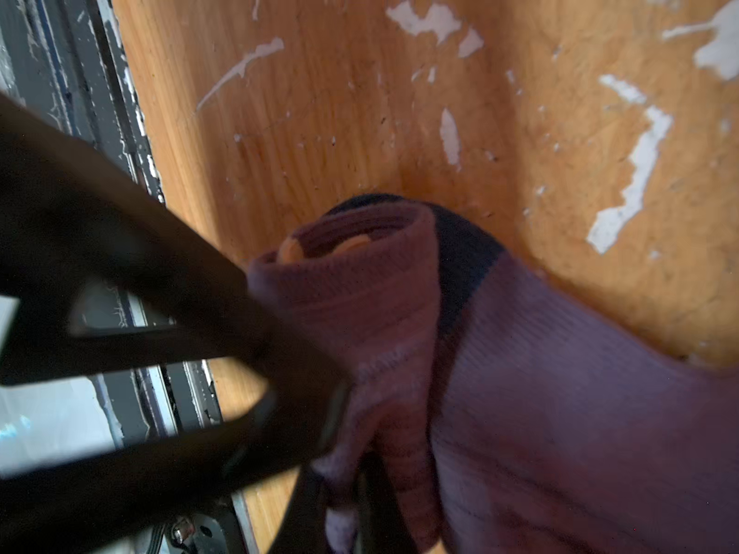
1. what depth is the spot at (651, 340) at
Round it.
I'd estimate 9 centimetres.
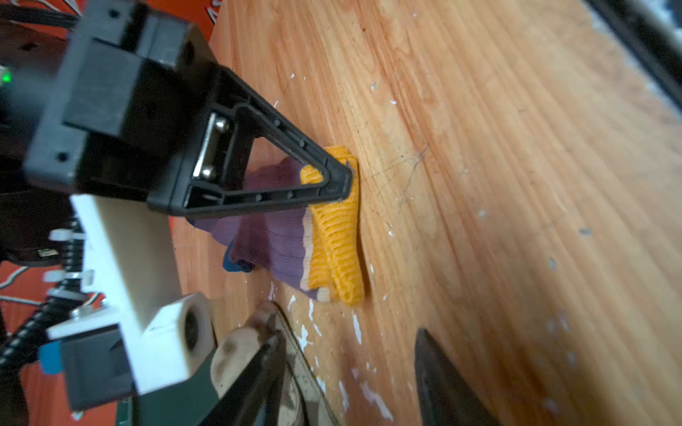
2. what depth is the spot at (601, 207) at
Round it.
I'd estimate 7 centimetres.
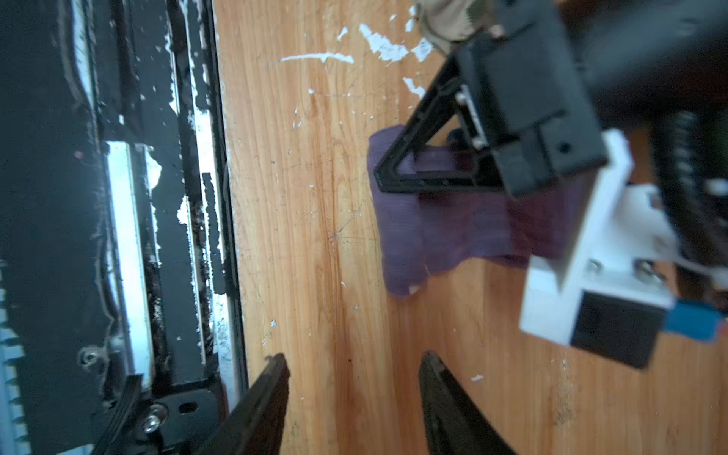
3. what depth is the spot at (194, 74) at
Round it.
I'd estimate 16 centimetres.
